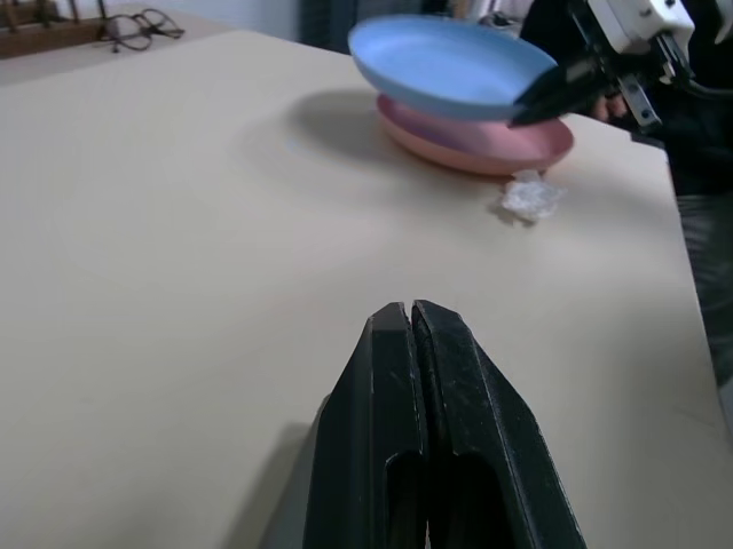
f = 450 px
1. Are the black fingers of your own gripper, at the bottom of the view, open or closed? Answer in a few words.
Closed, fingertips together
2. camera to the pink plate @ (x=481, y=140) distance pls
about 41.5 cm
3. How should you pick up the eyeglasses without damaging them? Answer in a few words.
Gently, by the frame, avoiding the lenses
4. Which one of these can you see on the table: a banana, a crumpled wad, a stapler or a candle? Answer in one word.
Wad
